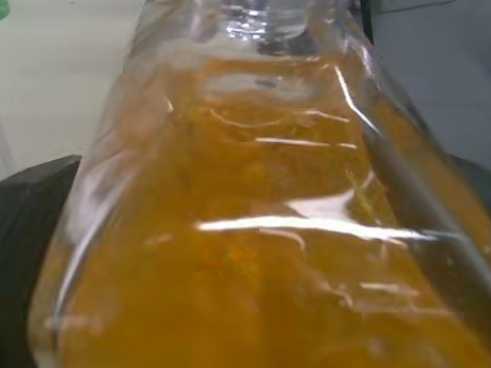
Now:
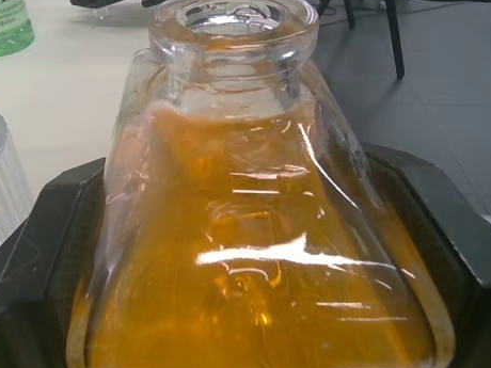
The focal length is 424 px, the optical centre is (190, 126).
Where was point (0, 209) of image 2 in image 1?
out of view
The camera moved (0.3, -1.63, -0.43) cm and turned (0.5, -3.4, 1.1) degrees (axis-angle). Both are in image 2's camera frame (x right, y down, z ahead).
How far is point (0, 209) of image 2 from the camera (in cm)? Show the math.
In image 1: out of view, so can't triangulate
Depth by eye: about 12.4 cm
